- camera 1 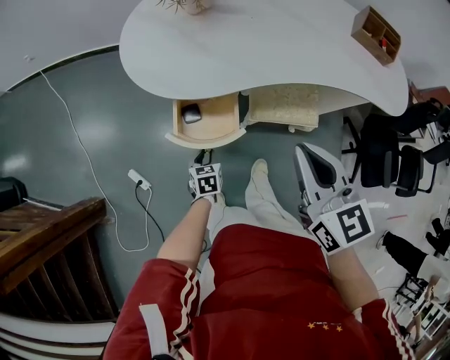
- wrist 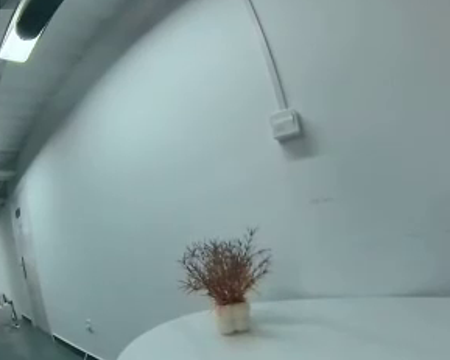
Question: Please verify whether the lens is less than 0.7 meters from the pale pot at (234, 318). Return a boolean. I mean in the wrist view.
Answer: true

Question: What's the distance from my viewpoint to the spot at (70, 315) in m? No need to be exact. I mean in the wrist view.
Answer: approx. 1.7 meters

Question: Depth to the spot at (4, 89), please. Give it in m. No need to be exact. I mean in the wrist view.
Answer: approx. 1.6 meters

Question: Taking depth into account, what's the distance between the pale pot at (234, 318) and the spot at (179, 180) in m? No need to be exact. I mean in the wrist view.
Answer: approx. 0.7 meters

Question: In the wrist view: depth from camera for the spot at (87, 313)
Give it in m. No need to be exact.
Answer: approx. 1.5 meters

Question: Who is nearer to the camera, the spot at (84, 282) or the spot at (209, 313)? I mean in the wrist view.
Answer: the spot at (209, 313)

